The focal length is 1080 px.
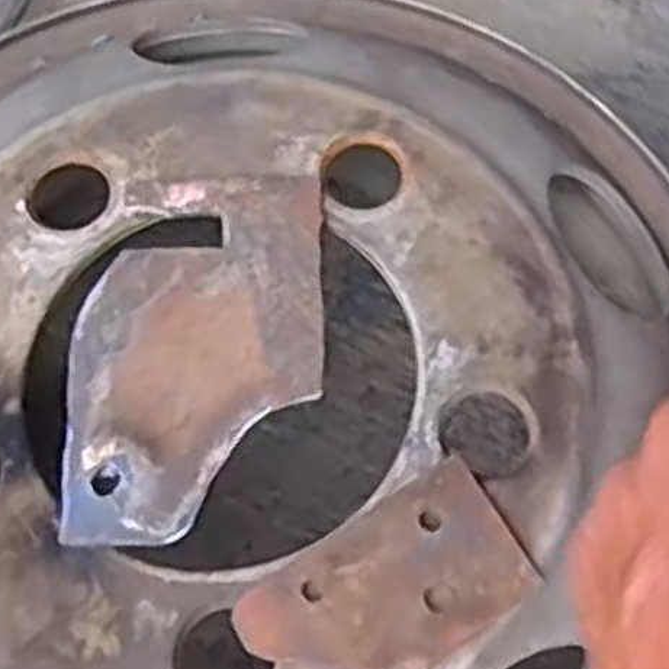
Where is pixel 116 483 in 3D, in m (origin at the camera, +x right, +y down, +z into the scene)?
(-0.078, 0.054, 0.400)

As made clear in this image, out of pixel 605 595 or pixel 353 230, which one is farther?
pixel 353 230

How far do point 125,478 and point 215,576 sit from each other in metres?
0.05

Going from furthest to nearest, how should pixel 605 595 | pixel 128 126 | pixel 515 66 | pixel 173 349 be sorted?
pixel 515 66
pixel 128 126
pixel 173 349
pixel 605 595

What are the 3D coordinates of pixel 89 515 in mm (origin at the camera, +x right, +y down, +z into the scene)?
(-87, 64, 395)

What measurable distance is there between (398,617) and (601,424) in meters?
0.11

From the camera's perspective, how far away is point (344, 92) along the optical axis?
0.47 metres

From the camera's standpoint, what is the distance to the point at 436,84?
488mm

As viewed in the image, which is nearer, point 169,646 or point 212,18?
point 169,646

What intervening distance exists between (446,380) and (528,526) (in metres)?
0.06

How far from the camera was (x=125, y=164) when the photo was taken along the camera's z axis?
45.8 centimetres

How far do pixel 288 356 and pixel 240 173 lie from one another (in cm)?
8.6

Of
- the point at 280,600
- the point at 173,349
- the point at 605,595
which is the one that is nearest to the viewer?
the point at 605,595

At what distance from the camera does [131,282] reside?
0.43m

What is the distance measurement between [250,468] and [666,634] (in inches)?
16.80

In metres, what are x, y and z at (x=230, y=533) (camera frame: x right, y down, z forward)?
(-0.059, 0.112, 0.625)

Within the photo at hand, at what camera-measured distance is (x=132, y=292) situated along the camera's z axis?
1.406 feet

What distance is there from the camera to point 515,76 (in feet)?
1.69

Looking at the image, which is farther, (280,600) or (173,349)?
(173,349)

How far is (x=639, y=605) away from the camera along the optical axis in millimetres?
223

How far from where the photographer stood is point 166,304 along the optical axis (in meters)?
0.43

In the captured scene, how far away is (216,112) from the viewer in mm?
464
